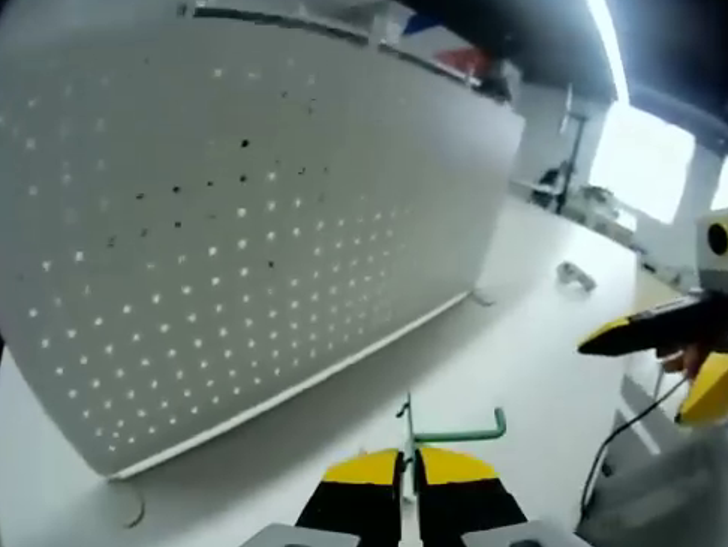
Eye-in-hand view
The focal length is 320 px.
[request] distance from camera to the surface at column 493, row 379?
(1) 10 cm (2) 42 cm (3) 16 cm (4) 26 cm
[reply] (2) 42 cm
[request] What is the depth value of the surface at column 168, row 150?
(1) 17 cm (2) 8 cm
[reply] (1) 17 cm
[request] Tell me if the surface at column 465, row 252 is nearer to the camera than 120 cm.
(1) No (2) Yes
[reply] (2) Yes
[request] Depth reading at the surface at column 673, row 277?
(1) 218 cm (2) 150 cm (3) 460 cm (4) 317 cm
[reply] (4) 317 cm
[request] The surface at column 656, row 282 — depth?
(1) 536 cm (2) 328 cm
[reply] (2) 328 cm
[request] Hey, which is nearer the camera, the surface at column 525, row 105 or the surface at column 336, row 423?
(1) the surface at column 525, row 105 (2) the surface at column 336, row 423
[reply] (2) the surface at column 336, row 423
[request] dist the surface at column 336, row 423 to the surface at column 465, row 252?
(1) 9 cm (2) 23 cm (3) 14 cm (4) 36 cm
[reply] (4) 36 cm
